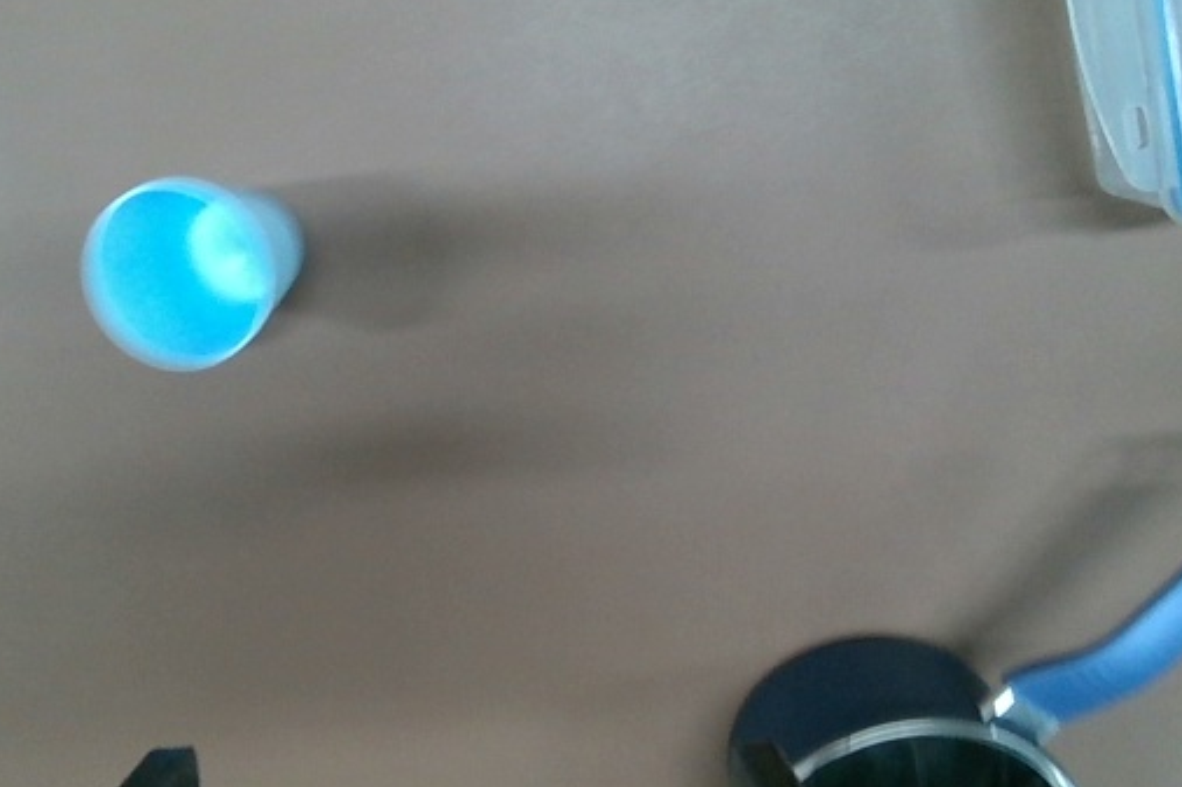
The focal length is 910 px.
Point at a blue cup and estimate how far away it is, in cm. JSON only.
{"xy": [192, 260], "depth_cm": 44.6}
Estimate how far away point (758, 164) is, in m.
0.422
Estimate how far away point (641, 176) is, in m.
0.426
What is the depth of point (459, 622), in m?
0.511
